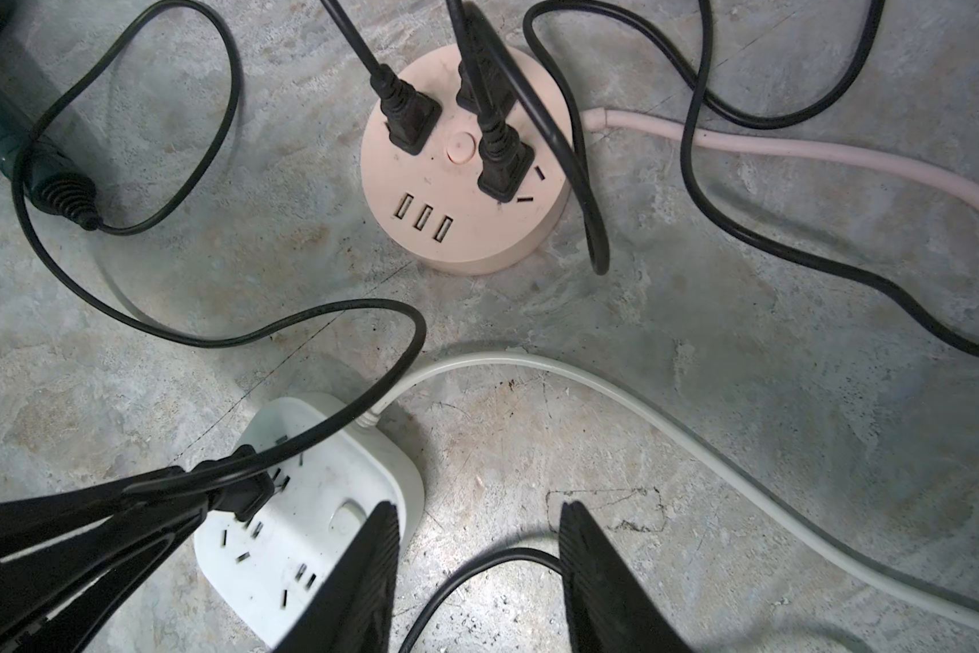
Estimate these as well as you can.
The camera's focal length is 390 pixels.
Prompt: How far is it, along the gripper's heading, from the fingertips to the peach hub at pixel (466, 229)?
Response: approx. 12.0 cm

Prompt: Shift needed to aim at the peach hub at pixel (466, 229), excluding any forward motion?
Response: 0.4 cm to the left and 3.6 cm up

